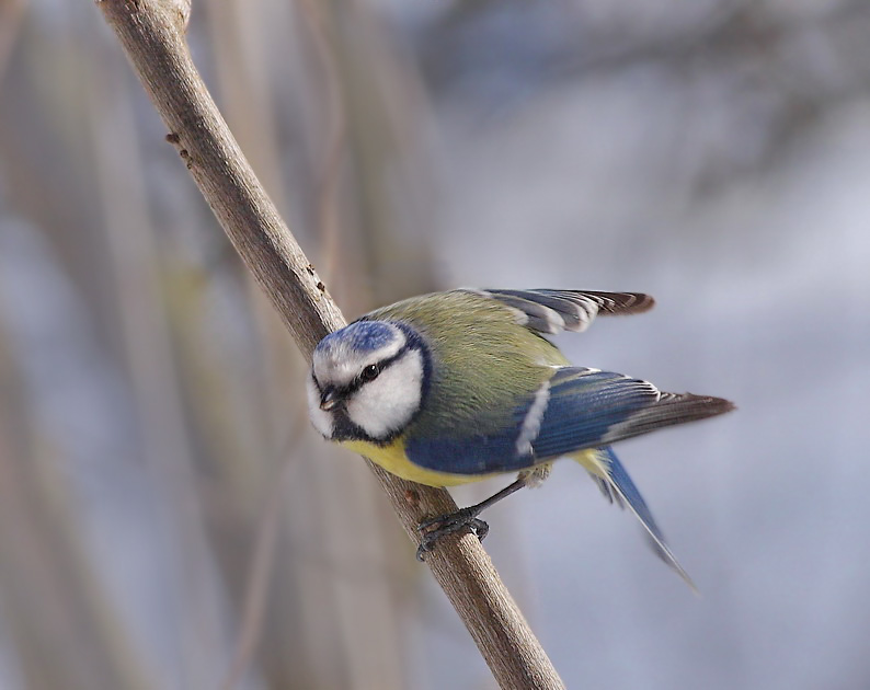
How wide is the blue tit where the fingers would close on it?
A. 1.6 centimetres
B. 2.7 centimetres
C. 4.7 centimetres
C
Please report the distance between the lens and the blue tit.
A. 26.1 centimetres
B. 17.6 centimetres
A
